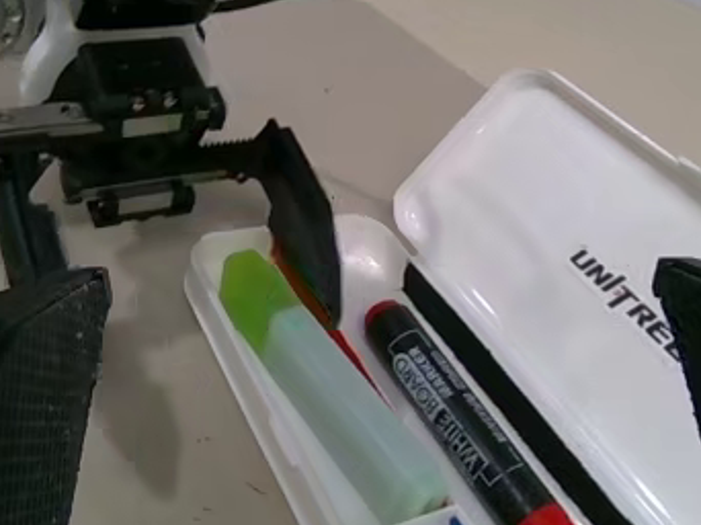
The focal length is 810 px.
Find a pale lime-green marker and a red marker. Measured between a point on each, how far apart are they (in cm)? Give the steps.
Pale lime-green marker: pixel (398, 478), depth ~ 26.2 cm
Red marker: pixel (521, 503), depth ~ 26.0 cm
Gap across the image ~ 4.0 cm
Depth gap = 26.2 - 26.0 = 0.2 cm
Distance = sqrt(gap across the image**2 + depth gap**2) = sqrt(4.0**2 + 0.2**2) = 4.0 cm
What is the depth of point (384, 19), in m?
0.629
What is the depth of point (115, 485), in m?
0.255
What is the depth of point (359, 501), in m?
0.262
